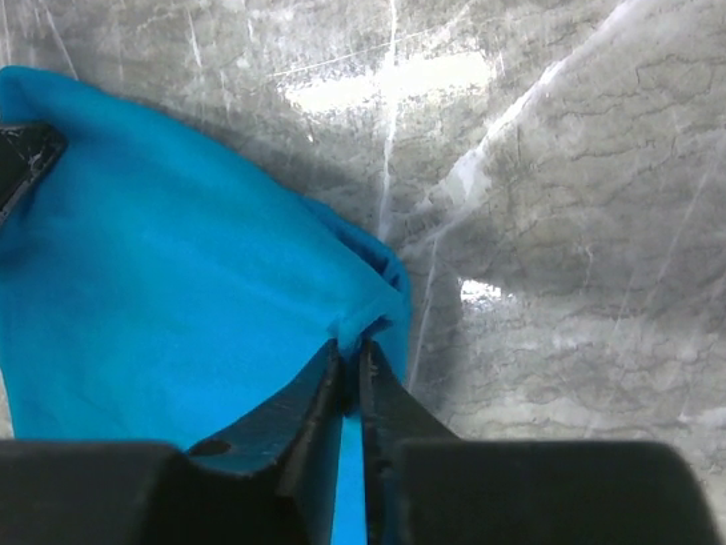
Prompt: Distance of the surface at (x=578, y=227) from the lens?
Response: The depth is 6.0 inches.

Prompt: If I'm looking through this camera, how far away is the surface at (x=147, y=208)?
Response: Close to 7.9 inches.

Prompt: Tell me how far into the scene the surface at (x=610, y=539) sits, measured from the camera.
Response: It's roughly 1.2 inches from the lens.

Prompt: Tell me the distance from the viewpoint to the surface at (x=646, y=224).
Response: The camera is 5.6 inches from the surface at (x=646, y=224).

